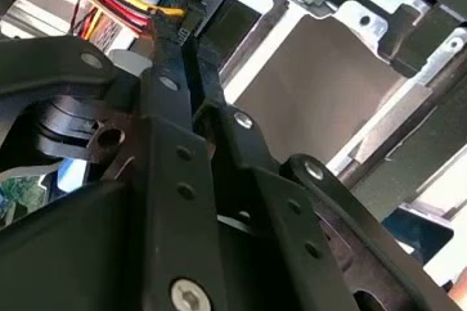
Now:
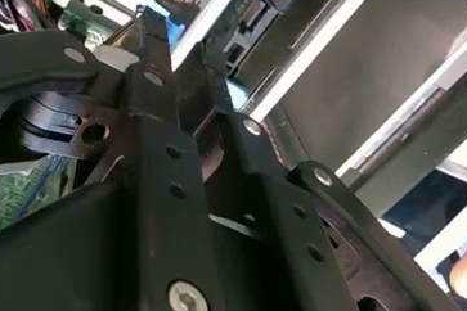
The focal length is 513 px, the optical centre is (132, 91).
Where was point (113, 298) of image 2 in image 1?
on the gripper
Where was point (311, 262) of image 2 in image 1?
on the gripper
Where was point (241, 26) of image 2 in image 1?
hidden
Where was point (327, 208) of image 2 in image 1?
on the gripper
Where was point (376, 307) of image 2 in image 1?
on the gripper
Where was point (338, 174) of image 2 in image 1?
hidden
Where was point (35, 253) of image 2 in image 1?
on the gripper
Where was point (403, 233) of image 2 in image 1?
hidden
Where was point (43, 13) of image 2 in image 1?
out of view
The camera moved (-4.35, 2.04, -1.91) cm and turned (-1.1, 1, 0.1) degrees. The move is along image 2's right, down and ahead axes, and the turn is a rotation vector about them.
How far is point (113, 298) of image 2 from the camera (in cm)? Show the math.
Same point in image 1: it moves with the camera, so can't triangulate
Depth ≈ 6.7 cm
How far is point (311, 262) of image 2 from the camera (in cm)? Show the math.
Same point in image 1: it moves with the camera, so can't triangulate
Depth ≈ 8.0 cm
